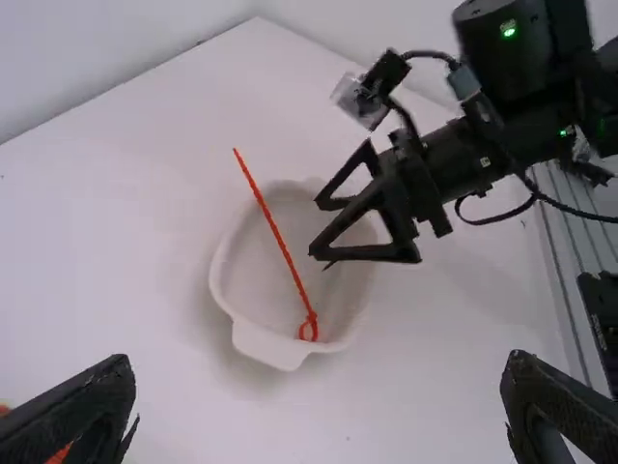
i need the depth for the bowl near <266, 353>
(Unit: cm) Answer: The depth is 28.4 cm.
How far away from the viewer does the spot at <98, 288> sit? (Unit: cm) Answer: Looks like 31.4 cm.
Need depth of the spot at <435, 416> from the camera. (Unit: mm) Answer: The camera is 342 mm from the spot at <435, 416>.
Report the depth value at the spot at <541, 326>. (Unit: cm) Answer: It's about 47.4 cm away.
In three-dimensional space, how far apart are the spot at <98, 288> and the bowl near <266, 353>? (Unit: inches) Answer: That's roughly 6.1 in.
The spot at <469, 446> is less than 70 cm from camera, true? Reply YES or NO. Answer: YES.
